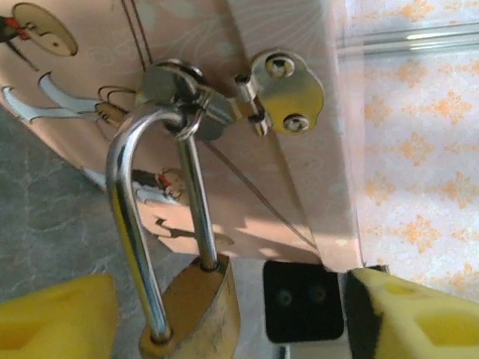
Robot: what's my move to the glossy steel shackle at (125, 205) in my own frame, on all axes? 1.9 centimetres to the left, then 3.2 centimetres up, then 1.2 centimetres back.
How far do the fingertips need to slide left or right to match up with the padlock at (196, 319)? 0.8 centimetres to the left.
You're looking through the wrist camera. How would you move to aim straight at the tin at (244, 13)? 0.1 centimetres to the right, then 6.3 centimetres up.
